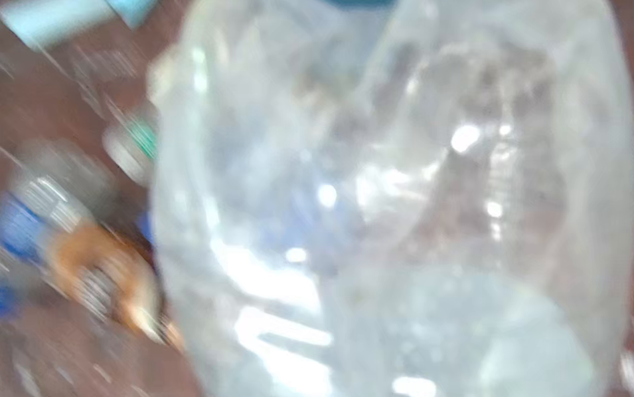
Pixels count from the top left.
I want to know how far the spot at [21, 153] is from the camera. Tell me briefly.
Somewhere near 0.552 m.

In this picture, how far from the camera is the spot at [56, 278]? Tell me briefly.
Somewhere near 0.392 m.

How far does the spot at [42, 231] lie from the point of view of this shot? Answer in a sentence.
It's about 0.426 m away.

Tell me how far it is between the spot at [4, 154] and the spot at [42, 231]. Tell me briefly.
approx 0.189 m

